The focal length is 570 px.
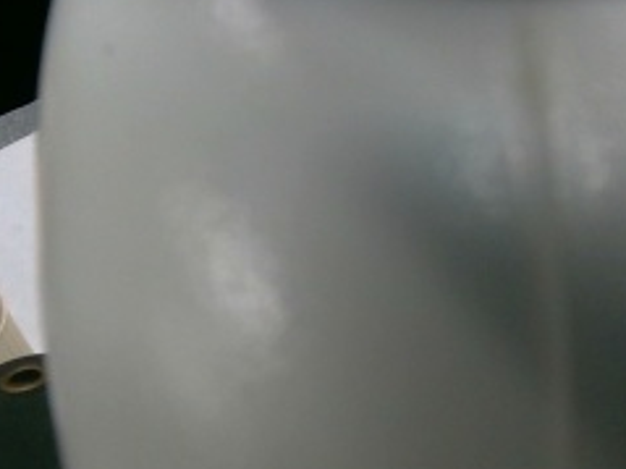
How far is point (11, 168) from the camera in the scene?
1.472 feet

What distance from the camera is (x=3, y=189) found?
1.418 feet

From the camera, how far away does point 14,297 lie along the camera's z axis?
36.9 centimetres

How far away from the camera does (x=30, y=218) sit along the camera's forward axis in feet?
1.363
